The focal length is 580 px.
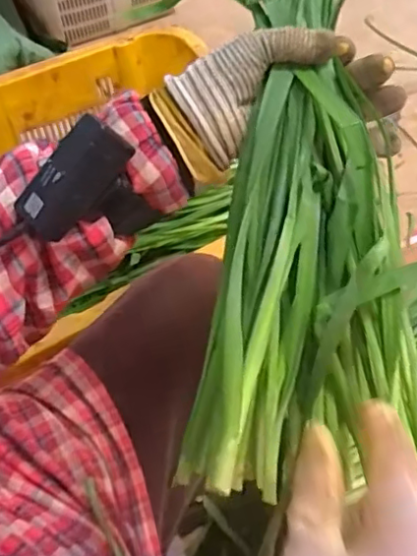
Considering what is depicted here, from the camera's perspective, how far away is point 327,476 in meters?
0.253

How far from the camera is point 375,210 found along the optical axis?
31.4 centimetres

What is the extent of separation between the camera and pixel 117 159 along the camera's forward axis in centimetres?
31.8

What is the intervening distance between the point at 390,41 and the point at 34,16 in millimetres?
996

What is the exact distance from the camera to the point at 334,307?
30.1 cm

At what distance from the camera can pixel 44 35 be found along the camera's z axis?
5.049 feet

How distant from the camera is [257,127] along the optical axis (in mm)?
343

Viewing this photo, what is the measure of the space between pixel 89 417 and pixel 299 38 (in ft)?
1.089

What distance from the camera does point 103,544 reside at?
440 millimetres

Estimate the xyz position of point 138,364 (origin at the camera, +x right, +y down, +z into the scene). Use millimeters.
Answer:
(-62, 68, 551)

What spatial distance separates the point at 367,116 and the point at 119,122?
0.538 feet

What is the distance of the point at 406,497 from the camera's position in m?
0.232

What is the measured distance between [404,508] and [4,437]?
1.089 feet

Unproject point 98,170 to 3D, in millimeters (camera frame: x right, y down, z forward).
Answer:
(-60, -62, 316)

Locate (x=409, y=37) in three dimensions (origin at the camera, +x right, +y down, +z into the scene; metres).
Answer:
(0.569, -0.680, 1.515)

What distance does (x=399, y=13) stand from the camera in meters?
1.563
